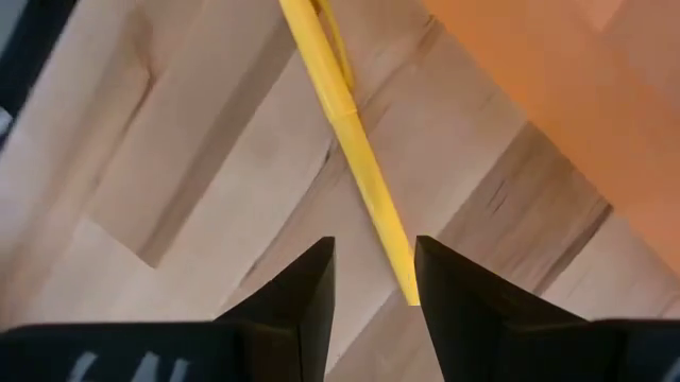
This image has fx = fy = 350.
how much left or right till im lined up with the yellow pen at x=351, y=127
In mm, please.
Answer: 9 to the left
From the fingertips, how far forward (along the gripper axis) is the yellow pen at x=351, y=127? In mm, please.
Answer: 35
